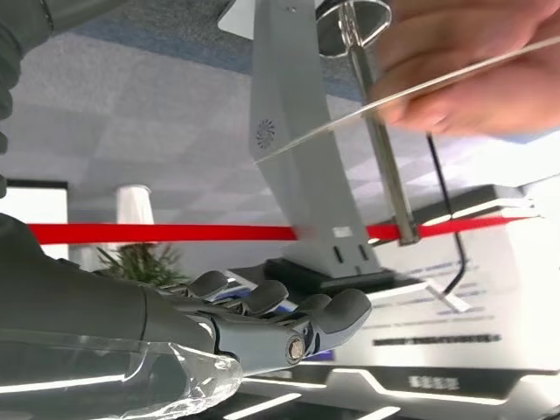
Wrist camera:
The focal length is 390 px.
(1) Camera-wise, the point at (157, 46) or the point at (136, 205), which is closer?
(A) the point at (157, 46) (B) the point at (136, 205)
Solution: A
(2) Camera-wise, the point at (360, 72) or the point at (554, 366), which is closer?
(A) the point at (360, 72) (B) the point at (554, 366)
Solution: A
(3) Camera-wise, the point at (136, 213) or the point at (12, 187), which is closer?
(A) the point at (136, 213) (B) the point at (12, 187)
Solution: B
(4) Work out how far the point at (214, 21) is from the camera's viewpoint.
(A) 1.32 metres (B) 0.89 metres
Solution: A
